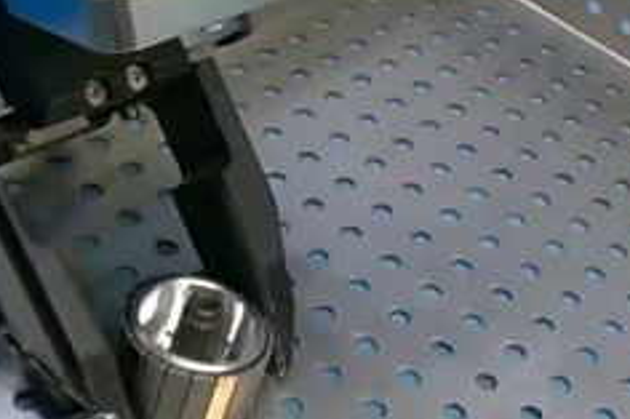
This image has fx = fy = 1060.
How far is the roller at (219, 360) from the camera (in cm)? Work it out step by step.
Actual size ≈ 2.9 cm
Endpoints: (137, 360), (268, 360)
Size in the image = 268 - 137 = 131 px
Depth = focal length * actual size / size in the image = 1060 * 2.9 / 131 = 23.5 cm
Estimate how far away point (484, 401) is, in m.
0.278
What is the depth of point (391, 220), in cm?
31.6
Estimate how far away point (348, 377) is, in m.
0.275
